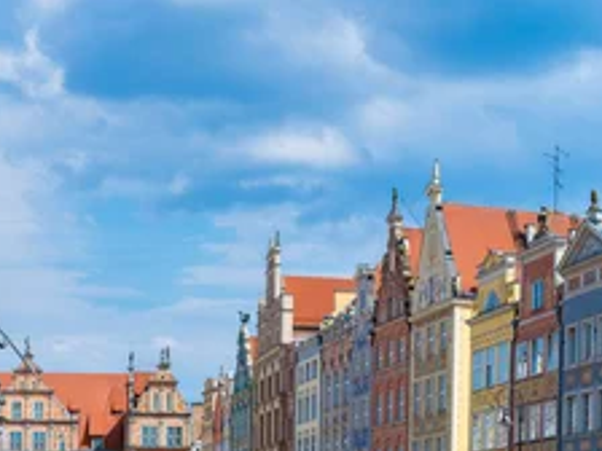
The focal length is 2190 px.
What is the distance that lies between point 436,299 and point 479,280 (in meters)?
4.80

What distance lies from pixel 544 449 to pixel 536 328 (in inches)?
145

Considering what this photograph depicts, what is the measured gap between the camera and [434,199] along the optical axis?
7904 cm

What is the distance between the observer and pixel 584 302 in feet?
202

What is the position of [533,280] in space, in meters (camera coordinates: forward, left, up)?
(66.55, -7.02, -1.66)

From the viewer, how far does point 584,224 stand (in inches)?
2398

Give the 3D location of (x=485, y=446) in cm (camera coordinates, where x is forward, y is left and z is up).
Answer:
(7125, -594, -716)

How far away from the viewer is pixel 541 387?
6543 centimetres

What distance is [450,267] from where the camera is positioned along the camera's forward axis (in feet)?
249

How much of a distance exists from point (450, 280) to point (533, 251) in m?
10.1

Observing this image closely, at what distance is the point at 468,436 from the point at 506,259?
301 inches

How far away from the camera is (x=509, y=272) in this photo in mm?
69467

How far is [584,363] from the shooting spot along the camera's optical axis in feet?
202

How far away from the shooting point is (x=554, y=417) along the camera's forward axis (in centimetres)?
6408

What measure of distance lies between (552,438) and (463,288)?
39.6 ft

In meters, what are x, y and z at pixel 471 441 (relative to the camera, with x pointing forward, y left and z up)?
(73.24, -5.66, -7.19)

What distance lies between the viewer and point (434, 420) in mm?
76813

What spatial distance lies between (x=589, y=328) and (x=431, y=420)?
653 inches
